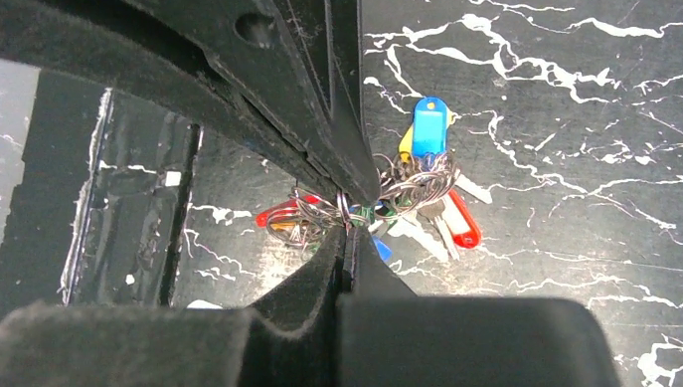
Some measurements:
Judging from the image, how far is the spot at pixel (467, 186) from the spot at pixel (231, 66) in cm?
22.0 centimetres
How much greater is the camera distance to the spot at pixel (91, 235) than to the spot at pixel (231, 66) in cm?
21.6 centimetres
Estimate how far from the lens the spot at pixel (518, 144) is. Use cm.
28.4 centimetres
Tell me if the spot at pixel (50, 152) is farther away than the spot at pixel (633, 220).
yes
